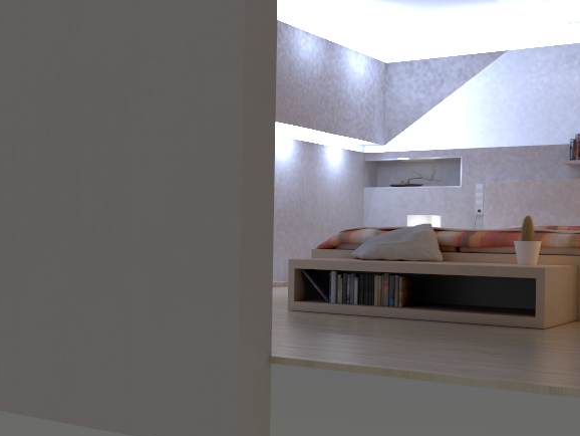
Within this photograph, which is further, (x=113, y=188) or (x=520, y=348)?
(x=520, y=348)

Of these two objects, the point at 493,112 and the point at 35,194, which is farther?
the point at 493,112

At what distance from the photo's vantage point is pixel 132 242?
3364mm

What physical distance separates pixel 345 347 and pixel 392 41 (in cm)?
580

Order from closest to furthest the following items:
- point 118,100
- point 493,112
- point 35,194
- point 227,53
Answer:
point 227,53 < point 118,100 < point 35,194 < point 493,112

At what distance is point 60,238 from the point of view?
3567 mm

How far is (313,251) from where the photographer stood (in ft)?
19.5

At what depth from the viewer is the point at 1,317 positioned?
3.74 m

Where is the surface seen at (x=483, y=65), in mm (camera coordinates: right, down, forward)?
(1817, -1434, 8536)

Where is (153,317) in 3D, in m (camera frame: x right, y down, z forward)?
(-0.51, 0.37, 3.30)

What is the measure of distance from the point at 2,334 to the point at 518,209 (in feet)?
18.4

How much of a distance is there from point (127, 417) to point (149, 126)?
1109mm

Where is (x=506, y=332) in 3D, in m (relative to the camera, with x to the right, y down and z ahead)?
(1.04, 0.55, 4.34)

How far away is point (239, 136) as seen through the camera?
3.12 m

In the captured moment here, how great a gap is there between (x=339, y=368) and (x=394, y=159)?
6024mm

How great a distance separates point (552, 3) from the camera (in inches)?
292

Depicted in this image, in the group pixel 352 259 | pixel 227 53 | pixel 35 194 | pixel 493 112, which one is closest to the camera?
pixel 227 53

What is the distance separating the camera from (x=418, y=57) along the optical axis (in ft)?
29.1

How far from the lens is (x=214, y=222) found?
317 centimetres

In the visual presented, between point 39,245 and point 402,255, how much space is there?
241 centimetres

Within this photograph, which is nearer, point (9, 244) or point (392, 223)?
point (9, 244)

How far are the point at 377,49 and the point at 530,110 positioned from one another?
63.1 inches

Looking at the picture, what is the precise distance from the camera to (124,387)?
132 inches
